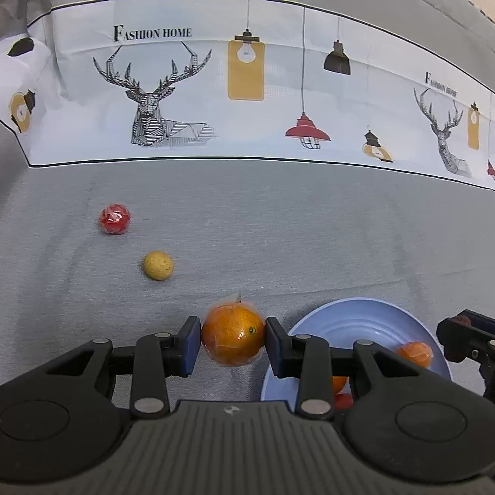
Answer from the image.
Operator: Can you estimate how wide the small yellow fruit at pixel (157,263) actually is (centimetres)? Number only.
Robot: 2.9
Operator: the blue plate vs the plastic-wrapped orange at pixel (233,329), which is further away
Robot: blue plate
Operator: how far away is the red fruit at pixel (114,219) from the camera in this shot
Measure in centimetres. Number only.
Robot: 26.0
